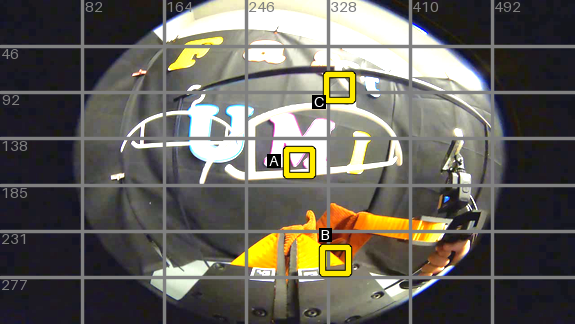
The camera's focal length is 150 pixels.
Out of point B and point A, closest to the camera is point B.
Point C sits 693 millimetres from the camera.
